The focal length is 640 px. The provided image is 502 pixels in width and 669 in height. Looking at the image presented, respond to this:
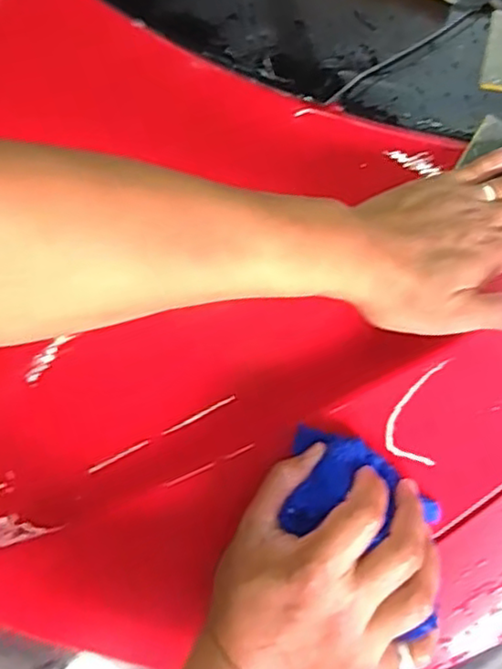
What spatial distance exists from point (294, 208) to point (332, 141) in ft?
0.43

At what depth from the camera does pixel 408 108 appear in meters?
0.45

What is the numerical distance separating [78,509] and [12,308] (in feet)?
0.81

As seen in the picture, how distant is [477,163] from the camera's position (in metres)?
0.41

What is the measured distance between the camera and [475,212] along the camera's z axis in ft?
1.27

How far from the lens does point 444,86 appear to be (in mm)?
441

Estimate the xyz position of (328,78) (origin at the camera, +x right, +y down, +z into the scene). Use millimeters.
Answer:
(59, -196, 465)

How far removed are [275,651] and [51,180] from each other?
0.931ft

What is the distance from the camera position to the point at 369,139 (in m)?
0.46

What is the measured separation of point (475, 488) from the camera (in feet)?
1.40

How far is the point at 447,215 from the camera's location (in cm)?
38.3

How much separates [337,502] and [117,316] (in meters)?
0.17

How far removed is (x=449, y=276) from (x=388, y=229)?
0.152 ft

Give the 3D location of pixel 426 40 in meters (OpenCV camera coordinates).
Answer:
(0.136, -0.229, 0.455)

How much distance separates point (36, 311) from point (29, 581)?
0.30 m

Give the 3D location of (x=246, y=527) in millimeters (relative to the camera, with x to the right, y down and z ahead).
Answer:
(3, 113, 423)

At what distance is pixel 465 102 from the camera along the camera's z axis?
1.429ft

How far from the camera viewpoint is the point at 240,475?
1.519 feet

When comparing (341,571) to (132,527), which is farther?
(132,527)
